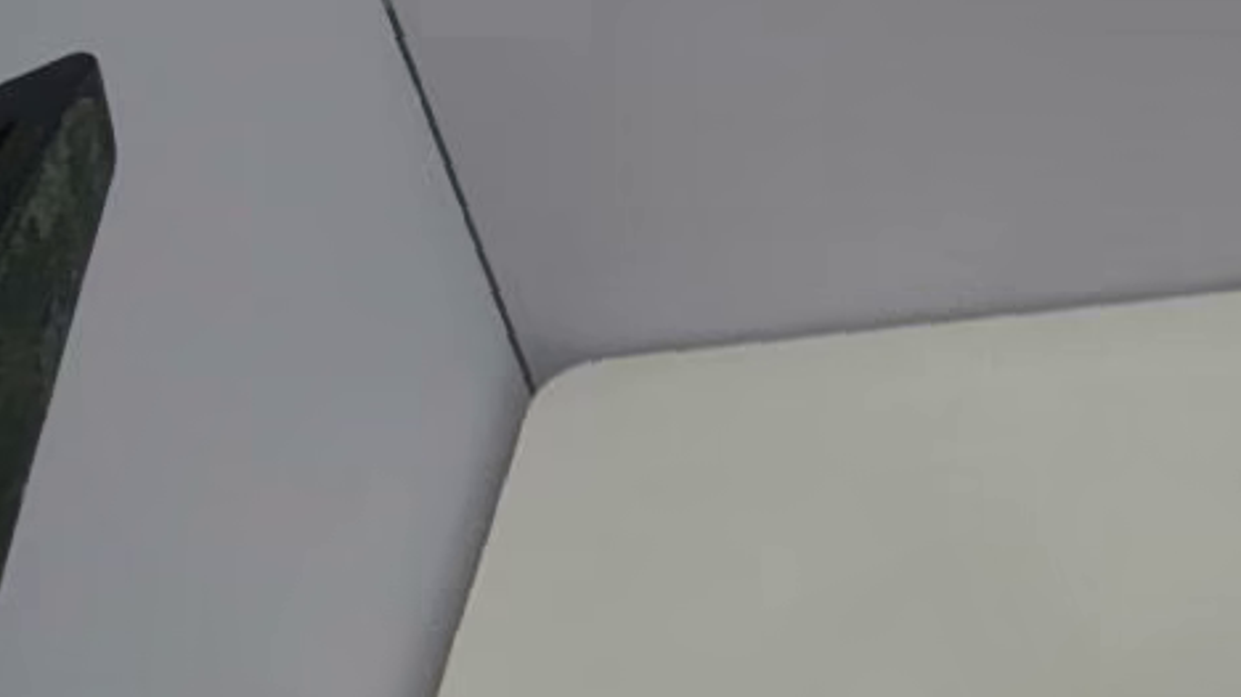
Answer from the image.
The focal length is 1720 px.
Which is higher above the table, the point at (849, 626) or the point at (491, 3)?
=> The one that's higher is the point at (491, 3).
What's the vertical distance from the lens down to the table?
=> The lens's height over the table is 44.7 cm.
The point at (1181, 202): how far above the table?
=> Relative to the table, the height of the point at (1181, 202) is 4.5 cm.
